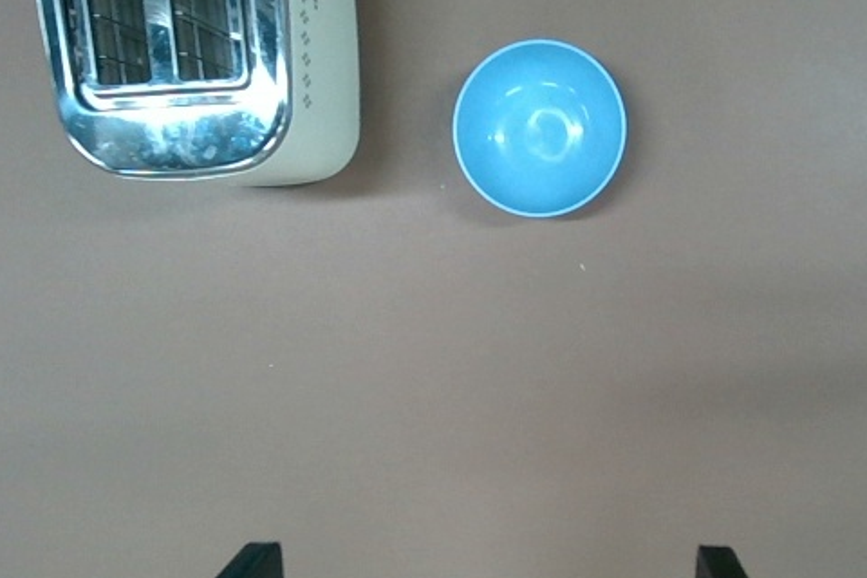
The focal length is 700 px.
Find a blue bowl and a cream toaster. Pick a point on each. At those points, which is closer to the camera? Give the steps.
Blue bowl: at (537, 130), depth ≈ 57.7 cm
Cream toaster: at (194, 27), depth ≈ 43.6 cm
Compare the depths: 43.6 < 57.7
Answer: cream toaster
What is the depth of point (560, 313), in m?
0.619
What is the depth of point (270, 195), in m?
0.610
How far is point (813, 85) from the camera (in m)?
0.580
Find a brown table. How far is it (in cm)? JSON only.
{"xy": [817, 353], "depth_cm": 61.4}
